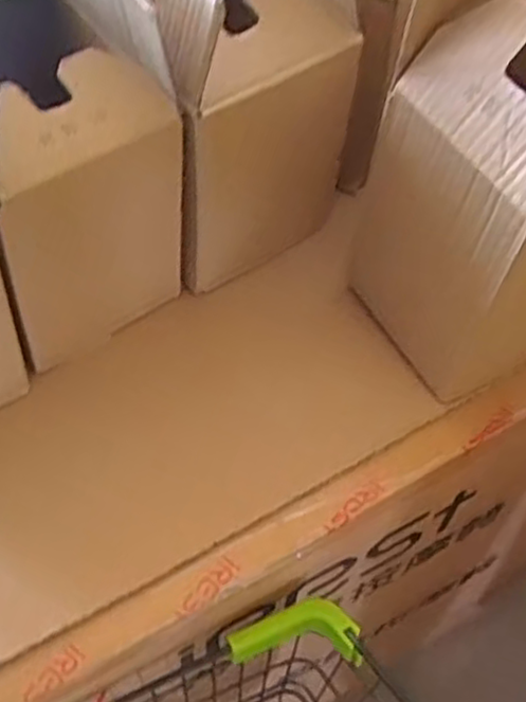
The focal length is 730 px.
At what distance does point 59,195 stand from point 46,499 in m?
0.24

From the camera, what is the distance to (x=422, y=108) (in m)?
0.46

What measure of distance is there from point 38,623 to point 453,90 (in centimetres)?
38.3

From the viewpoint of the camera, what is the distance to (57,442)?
55.7cm

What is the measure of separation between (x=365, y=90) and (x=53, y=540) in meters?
0.42

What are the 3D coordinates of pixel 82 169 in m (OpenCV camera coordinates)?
(-0.110, -0.105, 0.440)

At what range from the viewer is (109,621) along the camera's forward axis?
1.392 ft

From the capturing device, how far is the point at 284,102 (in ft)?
1.67

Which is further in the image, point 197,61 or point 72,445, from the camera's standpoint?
point 72,445

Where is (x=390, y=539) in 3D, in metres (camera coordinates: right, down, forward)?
(0.093, 0.147, 0.569)

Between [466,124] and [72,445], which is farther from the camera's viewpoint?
[72,445]

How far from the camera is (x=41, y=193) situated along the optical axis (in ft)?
1.40

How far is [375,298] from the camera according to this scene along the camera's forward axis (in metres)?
0.61

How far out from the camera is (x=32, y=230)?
1.451 ft

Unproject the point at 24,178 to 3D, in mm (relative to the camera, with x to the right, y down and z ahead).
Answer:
(-139, -97, 419)

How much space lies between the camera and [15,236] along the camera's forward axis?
437 millimetres

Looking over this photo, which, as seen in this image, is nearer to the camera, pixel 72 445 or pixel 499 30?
pixel 499 30

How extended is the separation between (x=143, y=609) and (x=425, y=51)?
0.36 meters

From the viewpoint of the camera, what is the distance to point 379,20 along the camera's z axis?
551 millimetres

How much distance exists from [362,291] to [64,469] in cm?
27.4

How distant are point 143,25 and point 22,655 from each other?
0.37 metres
